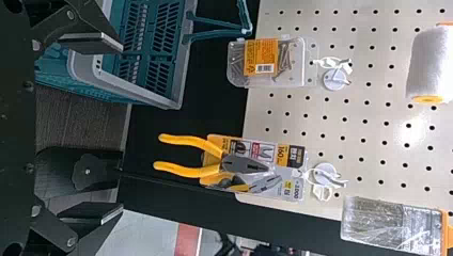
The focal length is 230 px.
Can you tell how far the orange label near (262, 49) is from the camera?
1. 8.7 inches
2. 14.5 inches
2

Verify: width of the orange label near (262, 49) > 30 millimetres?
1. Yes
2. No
1

